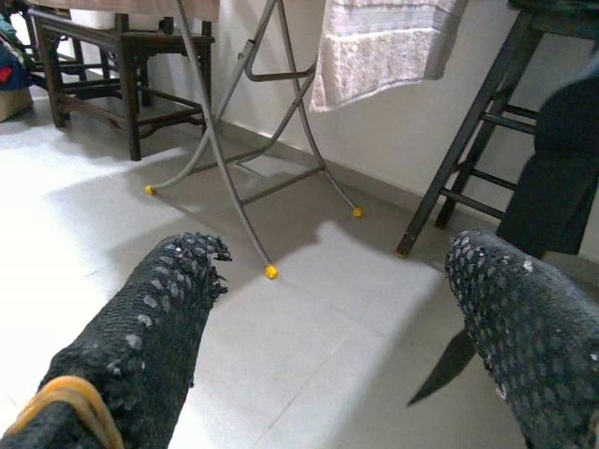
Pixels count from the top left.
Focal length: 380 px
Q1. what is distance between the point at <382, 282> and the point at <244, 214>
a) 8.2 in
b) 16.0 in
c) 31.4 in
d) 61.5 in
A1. b

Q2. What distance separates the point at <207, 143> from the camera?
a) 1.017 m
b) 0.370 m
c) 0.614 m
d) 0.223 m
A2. a

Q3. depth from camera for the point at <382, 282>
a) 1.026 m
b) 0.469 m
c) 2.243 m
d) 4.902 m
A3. a

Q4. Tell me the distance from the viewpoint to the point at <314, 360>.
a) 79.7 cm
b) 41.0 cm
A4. a

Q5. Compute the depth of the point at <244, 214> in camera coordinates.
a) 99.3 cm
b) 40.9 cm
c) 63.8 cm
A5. a

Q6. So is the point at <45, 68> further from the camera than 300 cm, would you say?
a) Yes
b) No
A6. b

